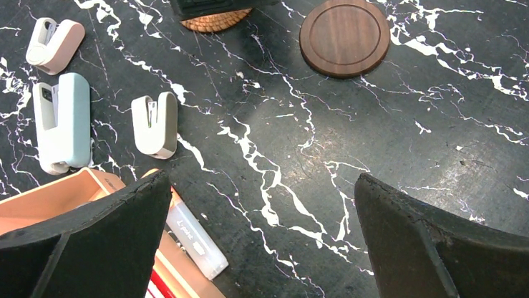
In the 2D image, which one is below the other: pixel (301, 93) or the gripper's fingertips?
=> The gripper's fingertips appear below pixel (301, 93) in the 2D image.
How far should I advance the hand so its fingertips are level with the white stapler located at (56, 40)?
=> In the gripper's forward direction, the gap from the tips to the white stapler located at (56, 40) measures 22.6 centimetres.
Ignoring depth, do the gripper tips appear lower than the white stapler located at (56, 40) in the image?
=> Yep.
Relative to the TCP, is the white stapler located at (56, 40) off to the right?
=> Nope
